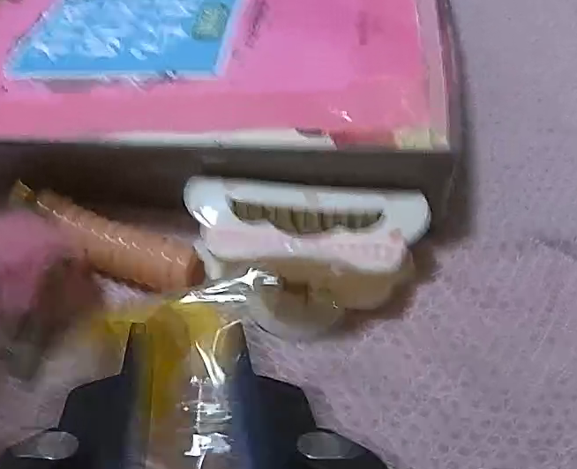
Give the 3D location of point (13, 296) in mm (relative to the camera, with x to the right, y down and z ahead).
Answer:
(-84, 20, 152)

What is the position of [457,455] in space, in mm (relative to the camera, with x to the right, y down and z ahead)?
(51, 63, 143)

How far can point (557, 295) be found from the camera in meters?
0.165

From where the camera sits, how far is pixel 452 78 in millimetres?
182

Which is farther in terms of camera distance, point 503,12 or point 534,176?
point 503,12

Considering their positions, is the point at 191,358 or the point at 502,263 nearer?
the point at 191,358

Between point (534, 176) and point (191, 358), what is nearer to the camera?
point (191, 358)

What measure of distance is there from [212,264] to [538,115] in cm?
14.8

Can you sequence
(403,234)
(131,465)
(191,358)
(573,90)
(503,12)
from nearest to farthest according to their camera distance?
(131,465), (191,358), (403,234), (573,90), (503,12)

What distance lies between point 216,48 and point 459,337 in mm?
173

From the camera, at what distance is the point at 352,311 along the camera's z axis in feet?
0.560

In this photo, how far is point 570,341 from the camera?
0.156m

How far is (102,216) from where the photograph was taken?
0.642 ft

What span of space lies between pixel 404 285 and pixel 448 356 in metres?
0.028

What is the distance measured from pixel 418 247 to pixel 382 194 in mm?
26

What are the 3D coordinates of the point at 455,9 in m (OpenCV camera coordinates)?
(0.090, -0.112, 0.253)

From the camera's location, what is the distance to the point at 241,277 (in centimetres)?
16.4

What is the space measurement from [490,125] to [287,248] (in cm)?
10.8

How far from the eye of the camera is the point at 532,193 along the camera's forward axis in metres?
0.188

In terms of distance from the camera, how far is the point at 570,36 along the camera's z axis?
0.235 m

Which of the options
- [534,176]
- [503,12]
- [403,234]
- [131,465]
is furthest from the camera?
[503,12]

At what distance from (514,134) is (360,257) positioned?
9.8cm

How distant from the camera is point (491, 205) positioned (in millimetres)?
188
